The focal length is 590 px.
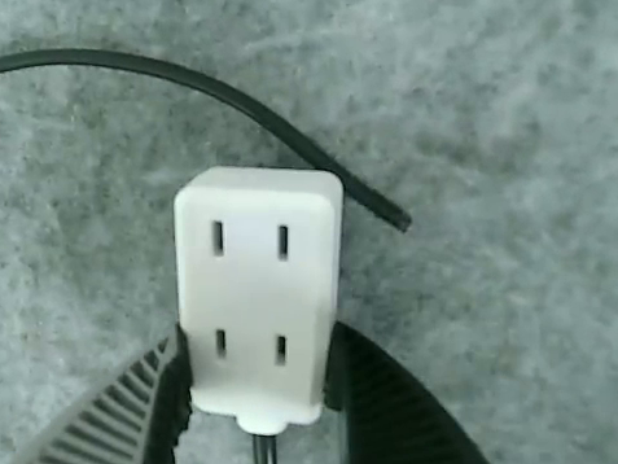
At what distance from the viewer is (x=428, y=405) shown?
9.8cm

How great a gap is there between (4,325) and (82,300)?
22 millimetres

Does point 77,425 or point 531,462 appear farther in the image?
point 531,462

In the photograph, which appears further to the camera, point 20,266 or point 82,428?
point 20,266

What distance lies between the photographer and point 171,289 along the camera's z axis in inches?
5.04

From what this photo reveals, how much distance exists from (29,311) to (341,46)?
0.091m

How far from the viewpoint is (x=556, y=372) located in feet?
0.408

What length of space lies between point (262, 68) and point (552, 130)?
0.056m

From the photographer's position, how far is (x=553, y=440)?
0.126 meters

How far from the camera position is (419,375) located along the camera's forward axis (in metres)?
0.127

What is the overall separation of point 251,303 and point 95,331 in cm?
4.6

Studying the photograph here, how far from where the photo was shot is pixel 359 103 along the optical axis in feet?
0.378

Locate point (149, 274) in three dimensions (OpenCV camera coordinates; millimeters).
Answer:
(-35, 9, 128)

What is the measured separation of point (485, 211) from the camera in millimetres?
118

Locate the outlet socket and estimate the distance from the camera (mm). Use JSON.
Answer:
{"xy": [258, 248], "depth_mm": 104}

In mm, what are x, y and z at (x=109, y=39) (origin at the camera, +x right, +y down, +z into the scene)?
(-40, -39, 117)

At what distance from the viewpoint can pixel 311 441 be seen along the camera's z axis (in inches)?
5.19
